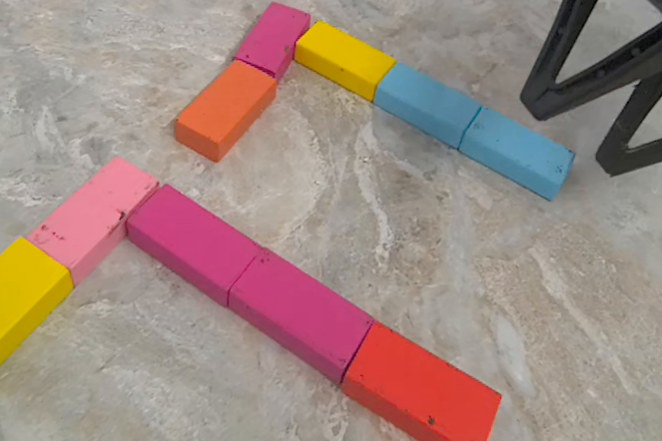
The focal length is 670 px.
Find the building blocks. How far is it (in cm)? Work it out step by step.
Pixel: (299, 306)
Edge pixels: (242, 271), (356, 352)
Apparent span = √((356 − 242)² + (352 − 271)²) = 140 px
True span ≈ 6.0 cm
Depth = focal length × true span / apparent span = 670 × 6.0 / 140 = 28.7 cm
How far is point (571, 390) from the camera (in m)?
0.299
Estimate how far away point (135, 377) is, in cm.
28.3
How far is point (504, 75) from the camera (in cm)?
43.7
